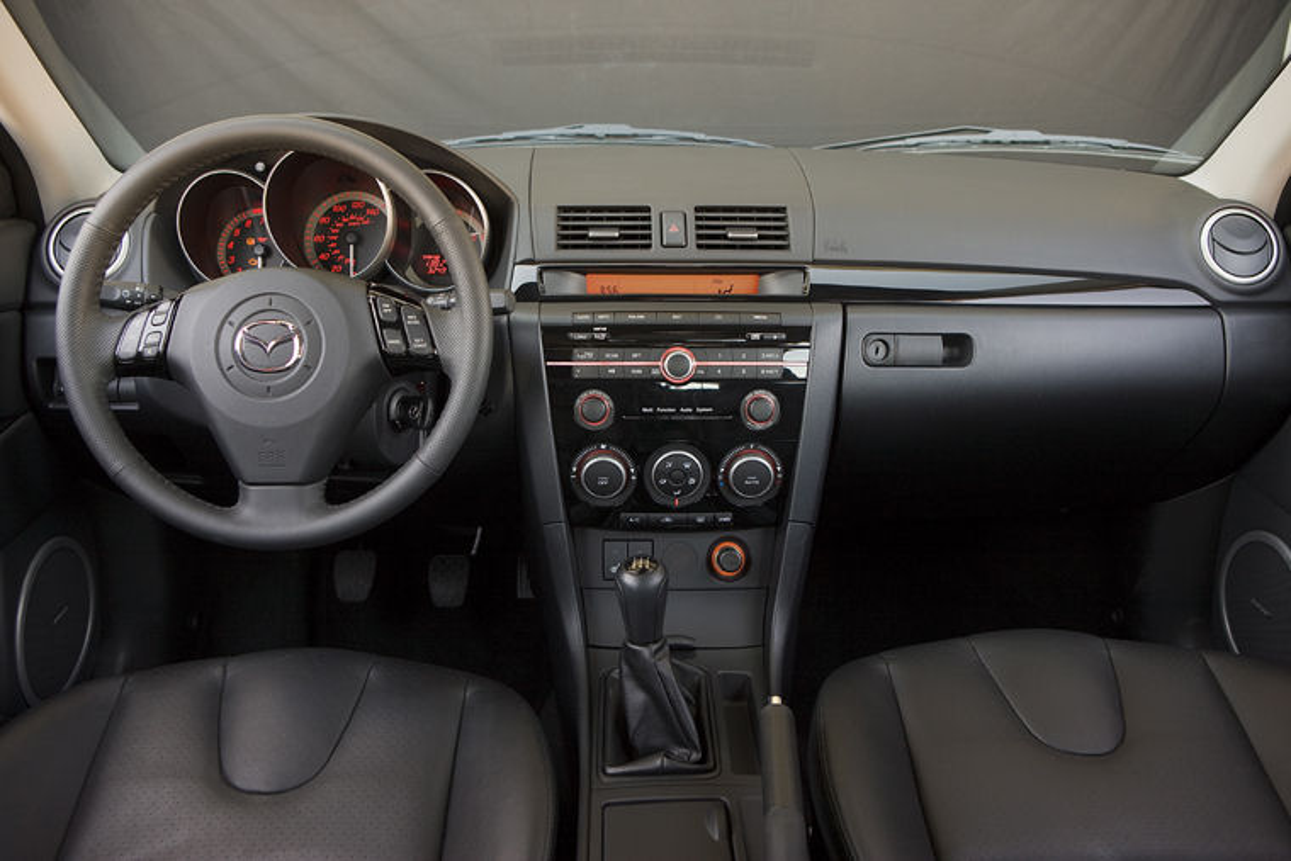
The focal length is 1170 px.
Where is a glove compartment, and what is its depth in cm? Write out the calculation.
Location: (1021, 399)
Endpoints: (838, 416), (1222, 382)
Size in the image = √((1222 - 838)² + (416 - 382)²) = 386 px
Real size ≈ 42.1 cm
Depth = focal length × real size / size in the image = 1170 × 42.1 / 386 = 127.6 cm
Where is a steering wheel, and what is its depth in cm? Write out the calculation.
Location: (269, 350)
Endpoints: (62, 286), (476, 415)
Size in the image = √((476 - 62)² + (415 - 286)²) = 434 px
Real size ≈ 38.7 cm
Depth = focal length × real size / size in the image = 1170 × 38.7 / 434 = 104.3 cm
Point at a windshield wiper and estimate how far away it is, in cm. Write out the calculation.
Location: (1014, 140)
Endpoints: (817, 146), (1198, 157)
Size in the image = √((1198 - 817)² + (157 - 146)²) = 381 px
Real size ≈ 46.5 cm
Depth = focal length × real size / size in the image = 1170 × 46.5 / 381 = 142.8 cm
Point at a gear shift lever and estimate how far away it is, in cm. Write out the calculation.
Location: (653, 671)
Endpoints: (634, 559), (663, 768)
Size in the image = √((663 - 634)² + (768 - 559)²) = 211 px
Real size ≈ 21.0 cm
Depth = focal length × real size / size in the image = 1170 × 21.0 / 211 = 116.4 cm
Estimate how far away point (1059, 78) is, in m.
1.651
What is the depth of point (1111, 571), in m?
1.684
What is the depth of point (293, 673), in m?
1.136
